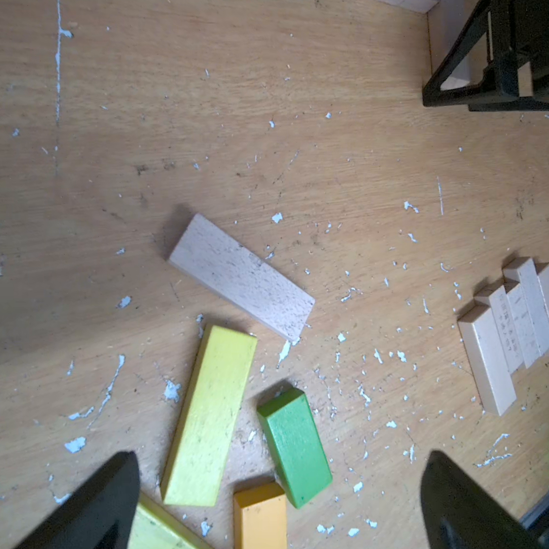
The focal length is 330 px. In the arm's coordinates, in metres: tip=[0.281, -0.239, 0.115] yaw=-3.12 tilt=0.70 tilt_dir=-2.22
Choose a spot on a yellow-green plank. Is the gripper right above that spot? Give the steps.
Yellow-green plank: pixel (209, 416)
Spot straight below the gripper: (192, 393)
Gap right in the picture ~ 0.009 m
Gap up in the picture ~ -0.013 m
Picture right, in the arm's axes = (cos(yaw), sin(yaw)) = (cos(-3.12), sin(-3.12)) = (-1.000, -0.022)
Picture up, in the arm's axes = (-sin(yaw), cos(yaw)) = (0.022, -1.000)
Move = gap right * picture right + gap up * picture up = 0.009 * (-1.000, -0.022) + (-0.013) * (0.022, -1.000) = (-0.009, 0.013) m
Target = tip + move = (0.281, -0.239) + (-0.009, 0.013) = (0.272, -0.226) m
Length of the move = sqrt((-0.009)**2 + 0.013**2) = 0.016 m
Lined up (within 0.02 m)? 0.016 < 0.02, so yes
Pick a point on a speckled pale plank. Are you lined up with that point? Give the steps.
Speckled pale plank: pixel (243, 275)
Spot straight below the gripper: (192, 393)
Gap right in the picture ~ 0.028 m
Gap up in the picture ~ 0.059 m
Picture right, in the arm's axes = (cos(yaw), sin(yaw)) = (cos(-3.12), sin(-3.12)) = (-1.000, -0.022)
Picture up, in the arm's axes = (-sin(yaw), cos(yaw)) = (0.022, -1.000)
Move = gap right * picture right + gap up * picture up = 0.028 * (-1.000, -0.022) + 0.059 * (0.022, -1.000) = (-0.027, -0.060) m
Target = tip + move = (0.281, -0.239) + (-0.027, -0.060) = (0.254, -0.299) m
Length of the move = sqrt((-0.027)**2 + (-0.060)**2) = 0.066 m
Lined up (within 0.02 m)? 0.066 >= 0.02, so no
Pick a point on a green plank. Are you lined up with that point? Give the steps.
Green plank: pixel (294, 448)
Spot straight below the gripper: (192, 393)
Gap right in the picture ~ 0.062 m
Gap up in the picture ~ -0.038 m
Picture right, in the arm's axes = (cos(yaw), sin(yaw)) = (cos(-3.12), sin(-3.12)) = (-1.000, -0.022)
Picture up, in the arm's axes = (-sin(yaw), cos(yaw)) = (0.022, -1.000)
Move = gap right * picture right + gap up * picture up = 0.062 * (-1.000, -0.022) + (-0.038) * (0.022, -1.000) = (-0.063, 0.037) m
Target = tip + move = (0.281, -0.239) + (-0.063, 0.037) = (0.218, -0.202) m
Length of the move = sqrt((-0.063)**2 + 0.037**2) = 0.073 m
Lined up (within 0.02 m)? 0.073 >= 0.02, so no
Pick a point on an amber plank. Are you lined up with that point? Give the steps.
Amber plank: pixel (260, 528)
Spot straight below the gripper: (192, 393)
Gap right in the picture ~ 0.040 m
Gap up in the picture ~ -0.078 m
Picture right, in the arm's axes = (cos(yaw), sin(yaw)) = (cos(-3.12), sin(-3.12)) = (-1.000, -0.022)
Picture up, in the arm's axes = (-sin(yaw), cos(yaw)) = (0.022, -1.000)
Move = gap right * picture right + gap up * picture up = 0.040 * (-1.000, -0.022) + (-0.078) * (0.022, -1.000) = (-0.042, 0.077) m
Target = tip + move = (0.281, -0.239) + (-0.042, 0.077) = (0.239, -0.162) m
Length of the move = sqrt((-0.042)**2 + 0.077**2) = 0.088 m
Lined up (within 0.02 m)? 0.088 >= 0.02, so no
